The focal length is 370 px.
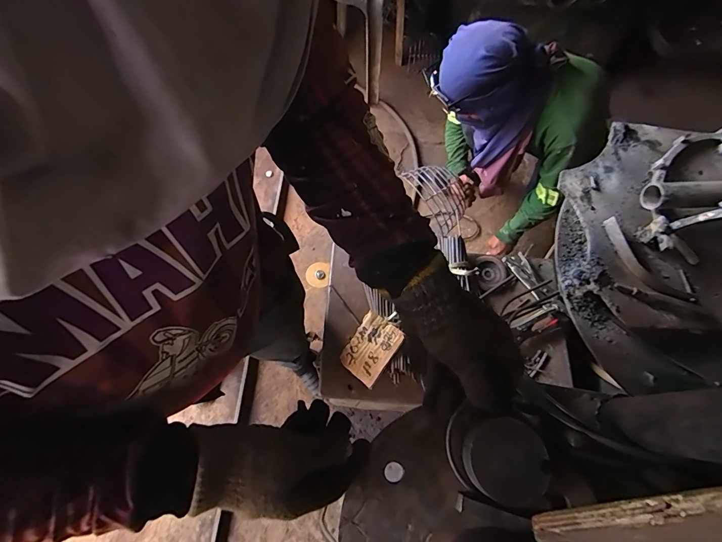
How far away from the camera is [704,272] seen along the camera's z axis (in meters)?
0.47

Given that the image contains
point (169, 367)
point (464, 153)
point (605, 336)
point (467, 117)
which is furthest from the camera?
point (464, 153)

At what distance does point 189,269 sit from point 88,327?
67mm

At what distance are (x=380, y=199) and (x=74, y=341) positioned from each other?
242mm

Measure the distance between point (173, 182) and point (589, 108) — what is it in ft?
3.55

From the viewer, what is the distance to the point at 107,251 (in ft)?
0.56

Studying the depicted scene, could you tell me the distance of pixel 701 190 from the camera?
45.3 centimetres

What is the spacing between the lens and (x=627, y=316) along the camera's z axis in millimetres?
450

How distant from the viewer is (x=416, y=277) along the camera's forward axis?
320 mm

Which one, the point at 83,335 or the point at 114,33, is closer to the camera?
the point at 114,33

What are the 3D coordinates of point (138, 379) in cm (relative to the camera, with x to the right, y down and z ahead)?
(-15.8, 7.8, 26.3)

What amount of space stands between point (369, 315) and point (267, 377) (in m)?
0.65

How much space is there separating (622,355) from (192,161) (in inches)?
19.98

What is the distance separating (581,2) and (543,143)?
776mm

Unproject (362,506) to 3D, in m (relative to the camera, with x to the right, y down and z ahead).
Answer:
(0.002, 0.223, 0.348)

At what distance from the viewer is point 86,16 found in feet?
0.42

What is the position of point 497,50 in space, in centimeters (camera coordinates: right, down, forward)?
(29.0, -47.0, 78.6)

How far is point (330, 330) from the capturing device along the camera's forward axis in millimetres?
747

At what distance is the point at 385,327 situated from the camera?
68.7 centimetres

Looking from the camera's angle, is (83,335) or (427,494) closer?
(83,335)

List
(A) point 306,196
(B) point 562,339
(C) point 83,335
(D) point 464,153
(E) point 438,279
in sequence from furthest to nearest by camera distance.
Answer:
(D) point 464,153 → (B) point 562,339 → (A) point 306,196 → (E) point 438,279 → (C) point 83,335

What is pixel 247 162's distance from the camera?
0.25 metres

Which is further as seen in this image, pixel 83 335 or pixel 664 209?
pixel 664 209
